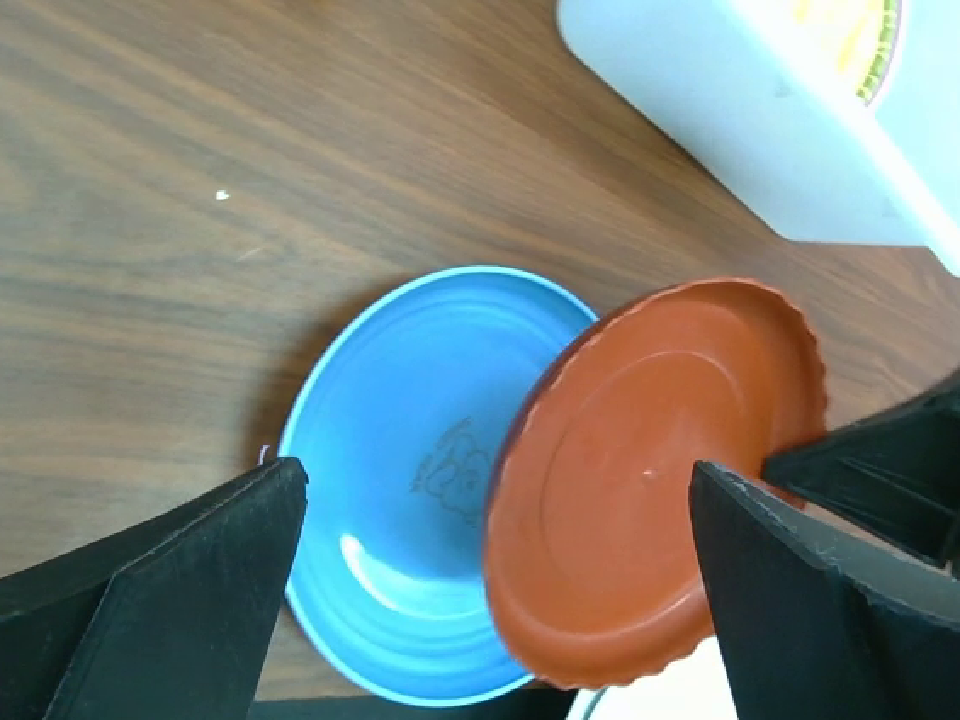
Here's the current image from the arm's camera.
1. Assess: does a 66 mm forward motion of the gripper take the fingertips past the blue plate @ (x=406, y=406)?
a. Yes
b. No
b. No
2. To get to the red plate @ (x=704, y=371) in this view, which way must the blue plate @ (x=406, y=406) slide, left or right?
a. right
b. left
a. right
